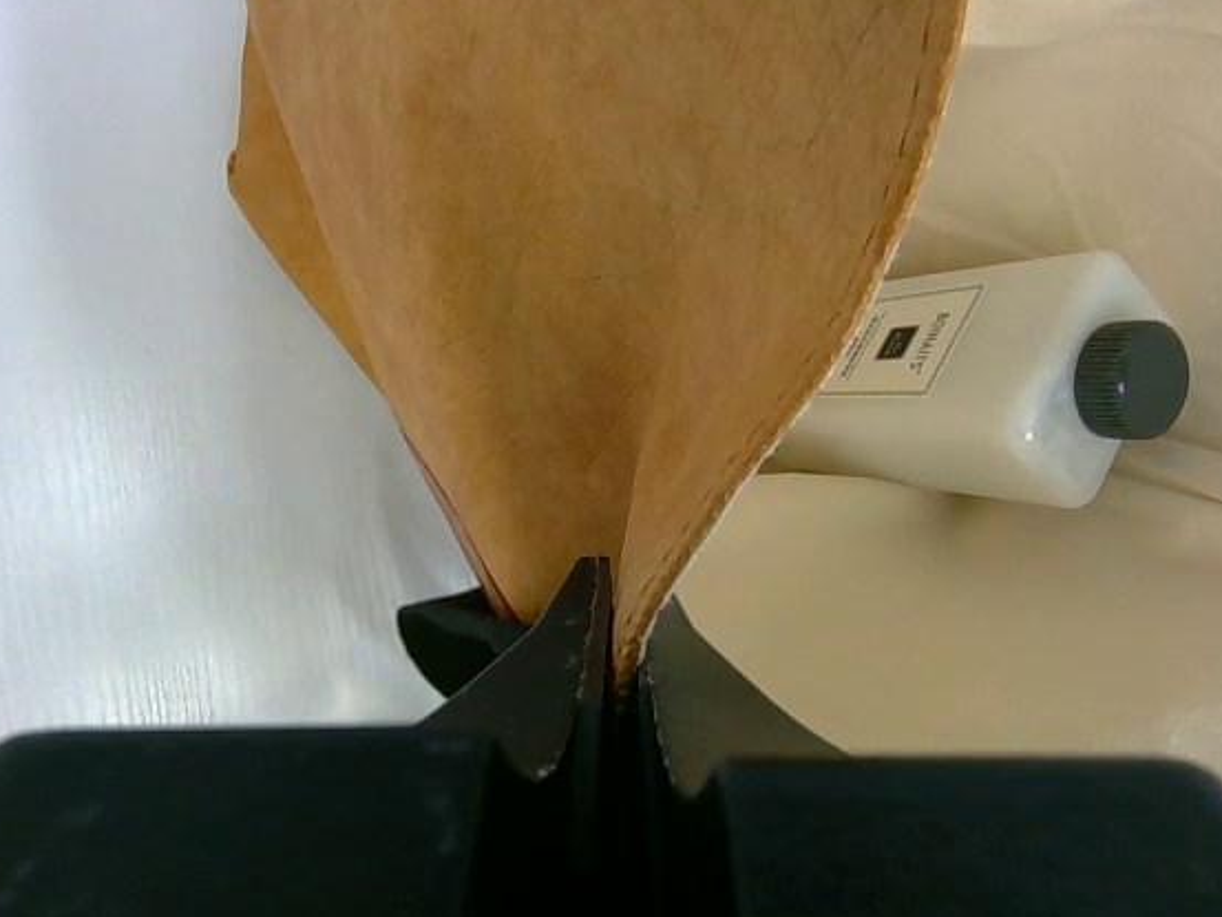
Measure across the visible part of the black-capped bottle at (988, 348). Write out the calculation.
True span ≈ 7.9 cm
Opposite edges: (969, 493), (1000, 265)
Span in the image = √((1000 - 969)² + (493 - 265)²) = 230 px
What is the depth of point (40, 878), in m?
0.030
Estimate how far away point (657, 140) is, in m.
0.125
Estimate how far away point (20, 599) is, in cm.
28.7
